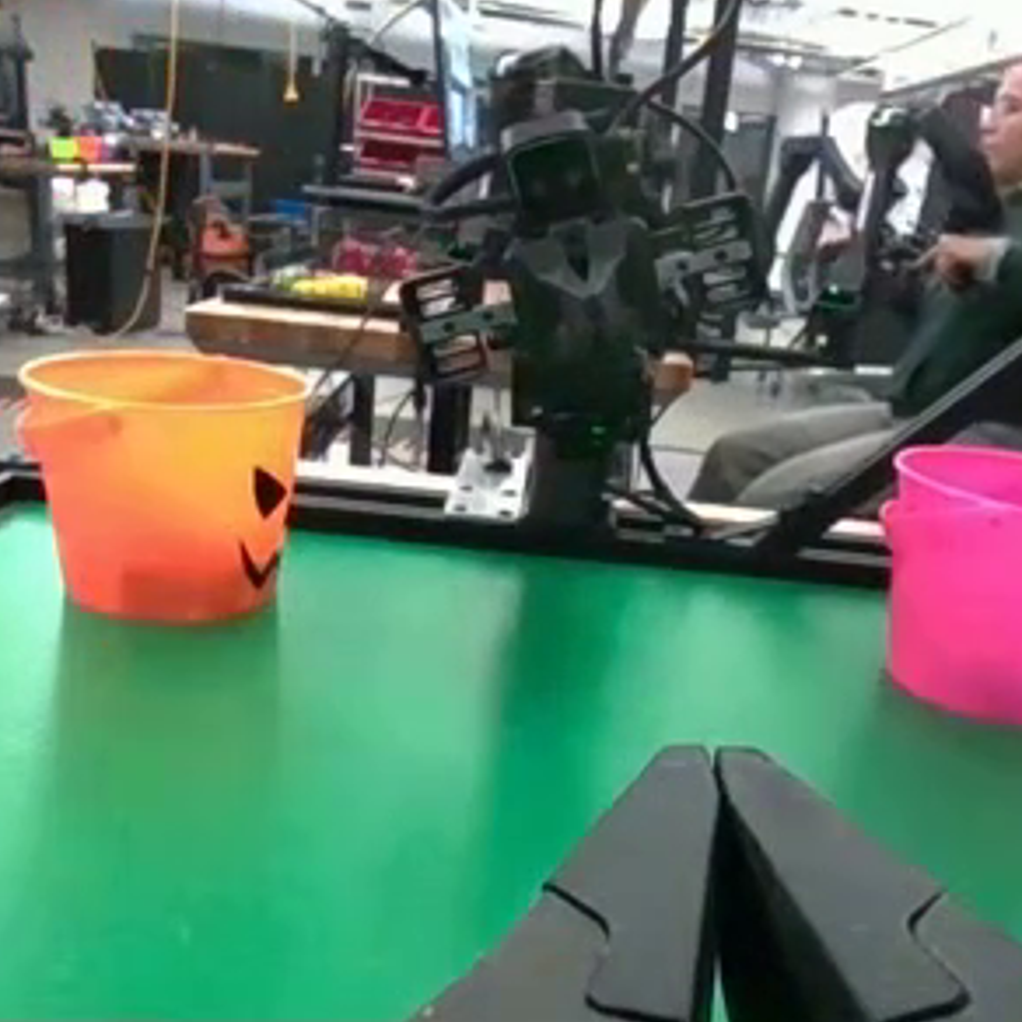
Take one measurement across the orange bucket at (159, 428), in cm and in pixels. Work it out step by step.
True size ≈ 11.6 cm
Edges: (47, 486), (292, 486)
Apparent size = 292 - 47 = 245 px
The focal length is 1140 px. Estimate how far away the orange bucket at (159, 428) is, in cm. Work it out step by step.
Depth = focal length × true size / apparent size = 1140 × 11.6 / 245 = 54.0 cm
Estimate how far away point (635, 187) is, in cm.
58.7
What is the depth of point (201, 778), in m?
0.44
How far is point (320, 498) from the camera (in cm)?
76.2
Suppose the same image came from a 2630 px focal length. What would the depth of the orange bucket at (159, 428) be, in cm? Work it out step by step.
Depth = focal length × true size / apparent size = 2630 × 11.6 / 245 = 124.5 cm
